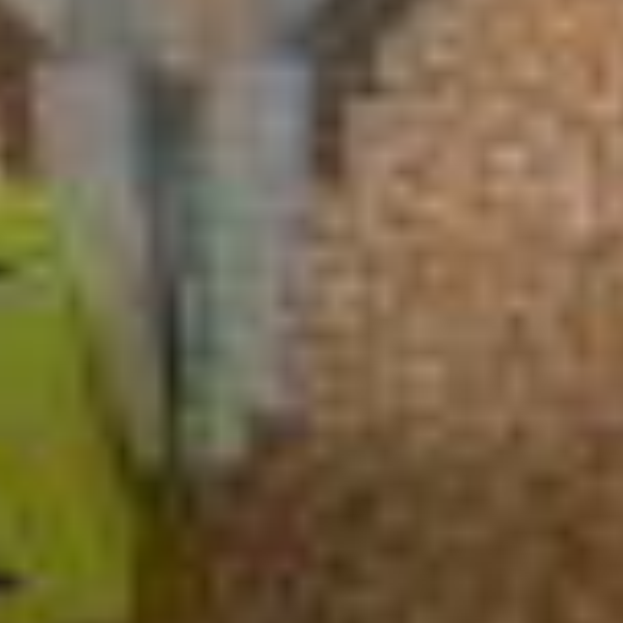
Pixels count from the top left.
how far away is pixel x=122, y=254 from the camera in this shot The camera is 16.4 cm from pixel x=122, y=254.
Depth to pixel x=434, y=598, please. 18.3 cm or so.
Camera-to-pixel x=237, y=516 range? Depth: 18.9 cm.
How far back from the lens is pixel x=467, y=155? Around 23.6 cm.
